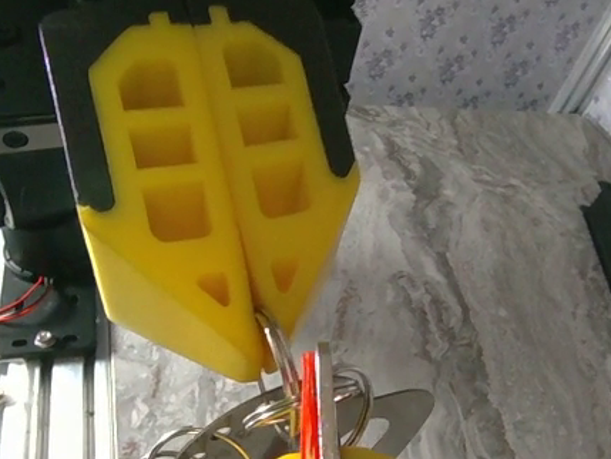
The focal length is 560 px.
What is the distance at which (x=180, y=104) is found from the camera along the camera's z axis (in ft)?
0.333

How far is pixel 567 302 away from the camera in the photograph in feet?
1.854

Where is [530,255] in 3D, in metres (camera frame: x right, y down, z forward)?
(0.250, 0.029, 0.609)

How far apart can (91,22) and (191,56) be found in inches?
0.70

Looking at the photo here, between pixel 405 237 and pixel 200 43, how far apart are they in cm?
50.5

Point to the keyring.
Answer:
[353,388]

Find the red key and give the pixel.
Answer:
(315, 422)

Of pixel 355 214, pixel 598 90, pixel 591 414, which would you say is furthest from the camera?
pixel 598 90

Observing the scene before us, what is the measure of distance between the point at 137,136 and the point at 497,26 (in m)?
0.817

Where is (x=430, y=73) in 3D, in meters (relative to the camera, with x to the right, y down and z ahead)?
(0.185, -0.229, 0.832)

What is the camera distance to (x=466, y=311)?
0.530 meters

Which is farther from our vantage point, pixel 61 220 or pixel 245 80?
pixel 61 220

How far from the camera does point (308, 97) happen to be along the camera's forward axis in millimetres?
107

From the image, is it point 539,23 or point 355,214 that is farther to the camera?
point 539,23

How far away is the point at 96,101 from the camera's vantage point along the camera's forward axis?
0.313ft

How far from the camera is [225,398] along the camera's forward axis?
420mm

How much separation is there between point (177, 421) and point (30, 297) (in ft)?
0.514

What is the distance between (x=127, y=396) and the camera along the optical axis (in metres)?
0.406

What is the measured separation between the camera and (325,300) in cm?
50.9
